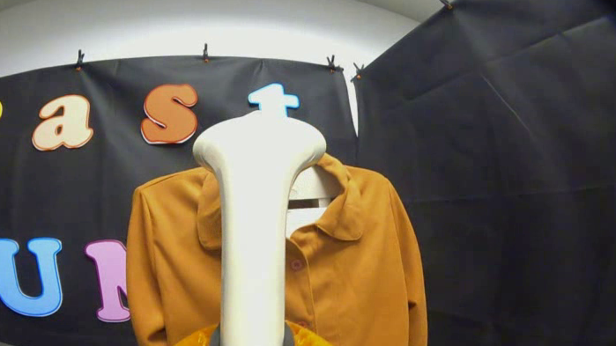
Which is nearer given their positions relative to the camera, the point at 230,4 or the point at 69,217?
the point at 69,217

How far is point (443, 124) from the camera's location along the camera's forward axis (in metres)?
0.822

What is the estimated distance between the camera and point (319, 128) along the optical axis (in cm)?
118.7

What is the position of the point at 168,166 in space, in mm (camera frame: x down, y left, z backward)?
(-30, 444, -851)

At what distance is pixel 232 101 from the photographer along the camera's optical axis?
1.027 meters

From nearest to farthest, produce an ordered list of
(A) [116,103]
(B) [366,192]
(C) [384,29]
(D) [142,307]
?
(D) [142,307] → (B) [366,192] → (A) [116,103] → (C) [384,29]

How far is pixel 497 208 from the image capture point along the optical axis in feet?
2.034

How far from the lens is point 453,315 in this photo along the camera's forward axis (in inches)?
26.10

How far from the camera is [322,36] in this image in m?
1.384

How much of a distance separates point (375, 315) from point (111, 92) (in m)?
1.079

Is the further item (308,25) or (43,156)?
(308,25)

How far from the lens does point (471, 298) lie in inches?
24.72

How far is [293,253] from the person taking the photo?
0.351 metres

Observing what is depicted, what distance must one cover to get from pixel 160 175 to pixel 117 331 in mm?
601

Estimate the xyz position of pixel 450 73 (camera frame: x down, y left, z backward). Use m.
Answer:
(-0.359, -0.458, -0.774)

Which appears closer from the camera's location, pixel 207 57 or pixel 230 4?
pixel 207 57

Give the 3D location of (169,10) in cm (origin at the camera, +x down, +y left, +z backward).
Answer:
(-92.2, 59.6, -105.1)

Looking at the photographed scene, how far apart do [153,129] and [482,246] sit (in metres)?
1.074

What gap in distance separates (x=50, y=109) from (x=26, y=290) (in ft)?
2.343

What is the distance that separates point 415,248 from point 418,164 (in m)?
0.551

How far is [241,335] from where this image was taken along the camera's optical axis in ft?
0.317

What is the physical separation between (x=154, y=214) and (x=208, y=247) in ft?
0.288

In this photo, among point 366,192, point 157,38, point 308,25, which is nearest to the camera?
point 366,192
